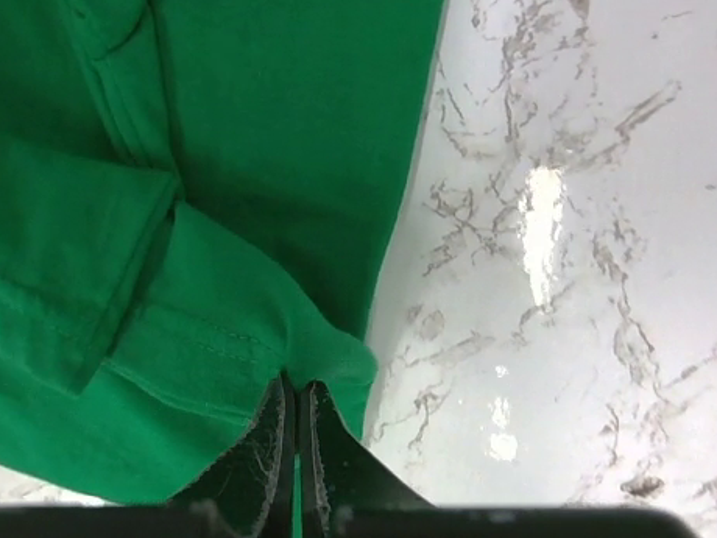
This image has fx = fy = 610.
**Let me know the depth of the spot at (393, 307). [cm] A rough figure will do. Reply in plain English.**
From the lens, the spot at (393, 307) is about 21 centimeters away.

**What distance separates the spot at (370, 398) from the camera (cm)? A rough figure will do. Reply in plain English.**
In camera coordinates, the spot at (370, 398) has a depth of 22 centimeters.

**I'd like the distance from the camera to the spot at (192, 173). [cm] A rough figure will do. Reply in plain English.**
The spot at (192, 173) has a depth from the camera of 19 centimeters.

**Depth reading at the spot at (692, 69) (cm)? A rough figure will do. Reply in plain English.**
The range from the camera to the spot at (692, 69) is 17 centimeters.

**How far from the camera would you say the spot at (276, 453) is (cm)? A rough figure will do. Reply in plain English.**
Along the camera's viewing axis, the spot at (276, 453) is 10 centimeters out.

**camera distance: the spot at (438, 396) less than the spot at (290, 351)? Write 1 for yes and 0 for no.**
0

**Calculate the distance from the spot at (393, 307) to the spot at (438, 396). [cm] A rough figure will do. Reply in plain English.**
The real-world distance between the spot at (393, 307) and the spot at (438, 396) is approximately 4 centimeters.

